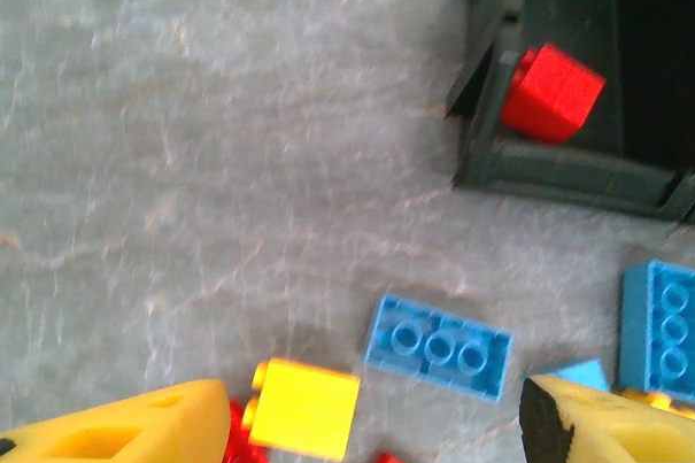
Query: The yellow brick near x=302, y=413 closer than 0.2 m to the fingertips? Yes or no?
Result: Yes.
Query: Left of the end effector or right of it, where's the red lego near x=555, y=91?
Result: Right.
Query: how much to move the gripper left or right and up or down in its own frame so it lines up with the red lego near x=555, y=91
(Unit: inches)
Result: 3.8 in to the right, 1.5 in up.
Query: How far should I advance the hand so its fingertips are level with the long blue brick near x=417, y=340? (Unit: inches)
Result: About 3.7 in.
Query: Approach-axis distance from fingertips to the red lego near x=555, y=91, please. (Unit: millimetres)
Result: About 173 mm.
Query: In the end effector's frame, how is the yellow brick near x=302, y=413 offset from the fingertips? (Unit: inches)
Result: 1.0 in to the left, 2.8 in down, 2.5 in forward.
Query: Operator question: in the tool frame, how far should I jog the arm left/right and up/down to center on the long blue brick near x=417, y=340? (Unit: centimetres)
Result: 2.2 cm to the right, 6.0 cm down.
